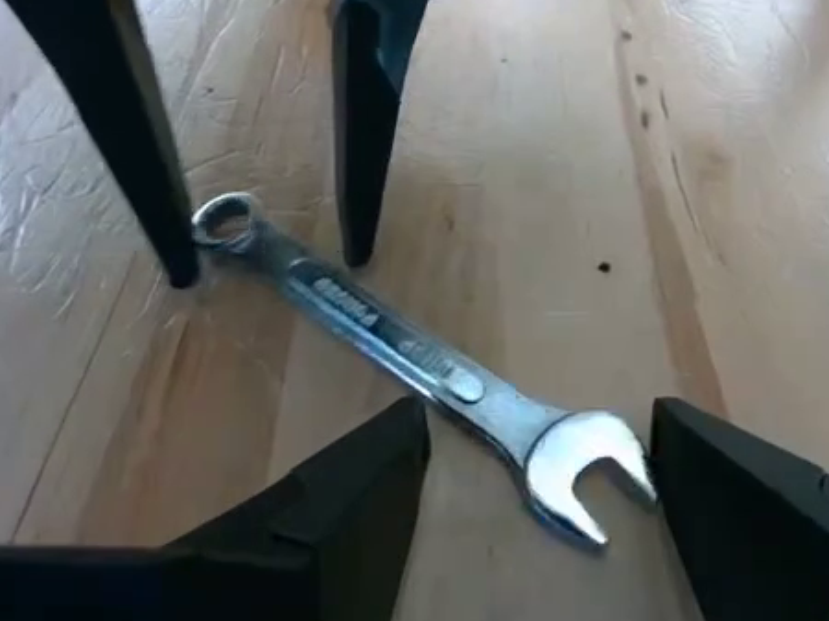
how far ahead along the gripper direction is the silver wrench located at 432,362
0.8 cm.
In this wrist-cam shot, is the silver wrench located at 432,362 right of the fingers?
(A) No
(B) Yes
A
